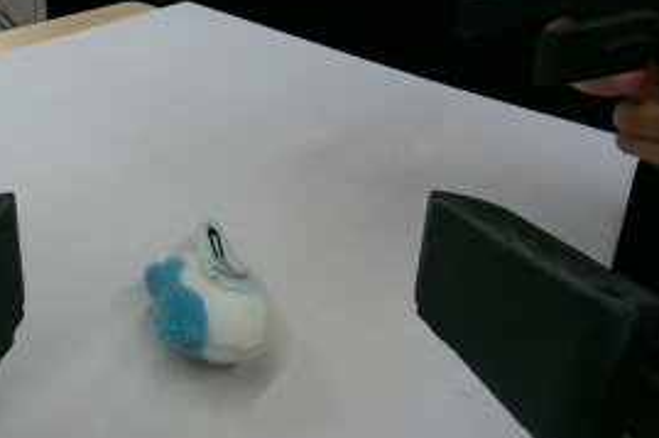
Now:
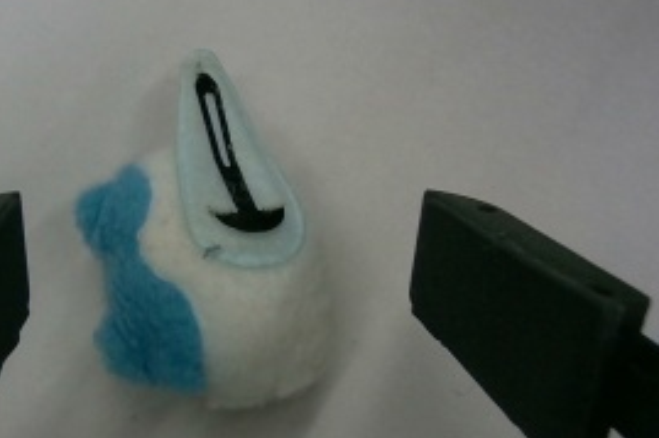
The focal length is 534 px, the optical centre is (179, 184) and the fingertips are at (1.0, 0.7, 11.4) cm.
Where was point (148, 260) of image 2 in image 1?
[182, 282]
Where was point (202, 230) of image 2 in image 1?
[209, 272]
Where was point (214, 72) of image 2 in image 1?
[216, 227]
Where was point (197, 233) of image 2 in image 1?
[207, 273]
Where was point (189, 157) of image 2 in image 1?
[206, 248]
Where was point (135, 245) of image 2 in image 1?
[177, 278]
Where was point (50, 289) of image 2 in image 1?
[119, 323]
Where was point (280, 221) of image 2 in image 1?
[246, 277]
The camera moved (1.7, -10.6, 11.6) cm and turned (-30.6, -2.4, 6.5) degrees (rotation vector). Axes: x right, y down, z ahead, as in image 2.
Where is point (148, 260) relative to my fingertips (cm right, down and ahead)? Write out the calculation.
Match in image 1: (182, 282)
Lens distortion: small
Corrected for the turn = (182, 282) rotated by (30.6, 2.4, -6.5) degrees = (200, -14)
Shift in y = -14 - 260 = -274 px
Pixels from centre = -14 - 184 = -198 px
Depth = (focal length × move down - pixels from centre × move ahead) / shift = (534 × (-10.6) - (-198) × 11.6) / (-274) = (-5660.4 - (-2296.8)) / (-274) = -3363.6 / (-274) = 12.3 cm
Right of the camera = (x - centre x) × depth / focal length = (148 - 179) × 12.3 / 534 = -0.7 cm
Down from the camera = (y - centre y) × depth / focal length = (260 - 184) × 12.3 / 534 = 1.8 cm
From the fingertips = (right, down, depth) - fingertips = (-0.7, 1.8, 12.3) - (1.0, 0.7, 11.4) = (-1.7, 1.1, 0.9) cm
Between the fingers? maybe
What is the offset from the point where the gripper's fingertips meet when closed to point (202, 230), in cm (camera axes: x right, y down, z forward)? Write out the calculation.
Match in image 1: (209, 272)
Lens distortion: small
Corrected for the turn = (209, 272) rotated by (30.6, 2.4, -6.5) degrees = (228, -29)
Shift in y = -29 - 230 = -259 px
Pixels from centre = -29 - 184 = -213 px
Depth = (focal length × move down - pixels from centre × move ahead) / shift = (534 × (-10.6) - (-213) × 11.6) / (-259) = (-5660.4 - (-2470.8)) / (-259) = -3189.6 / (-259) = 12.3 cm
Right of the camera = (x - centre x) × depth / focal length = (202 - 179) × 12.3 / 534 = 0.5 cm
Down from the camera = (y - centre y) × depth / focal length = (230 - 184) × 12.3 / 534 = 1.1 cm
From the fingertips = (right, down, depth) - fingertips = (0.5, 1.1, 12.3) - (1.0, 0.7, 11.4) = (-0.5, 0.4, 0.9) cm
Between the fingers? maybe
